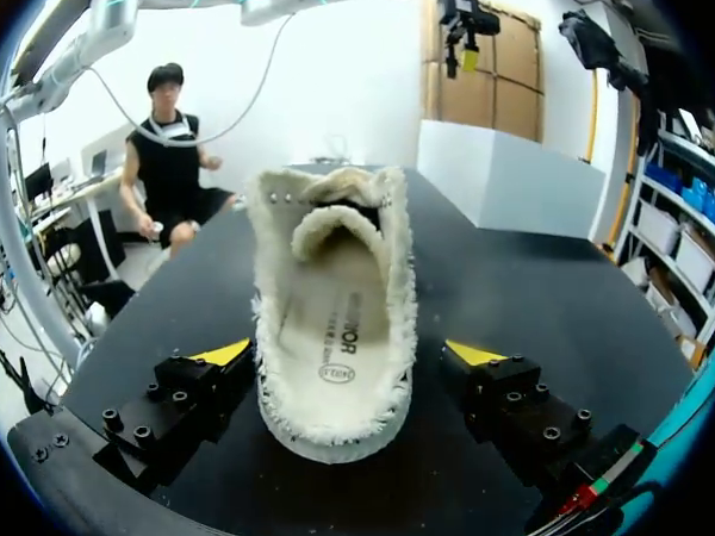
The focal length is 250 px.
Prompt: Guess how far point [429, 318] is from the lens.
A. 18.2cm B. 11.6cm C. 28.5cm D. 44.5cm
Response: A.

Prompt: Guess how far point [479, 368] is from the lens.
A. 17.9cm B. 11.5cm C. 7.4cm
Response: C.

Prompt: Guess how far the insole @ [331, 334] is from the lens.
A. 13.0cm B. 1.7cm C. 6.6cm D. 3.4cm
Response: A.

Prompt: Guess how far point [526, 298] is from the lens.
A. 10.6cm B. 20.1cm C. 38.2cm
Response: B.

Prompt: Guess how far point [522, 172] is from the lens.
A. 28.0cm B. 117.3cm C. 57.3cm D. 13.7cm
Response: A.

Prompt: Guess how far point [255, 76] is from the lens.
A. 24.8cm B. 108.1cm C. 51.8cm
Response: B.

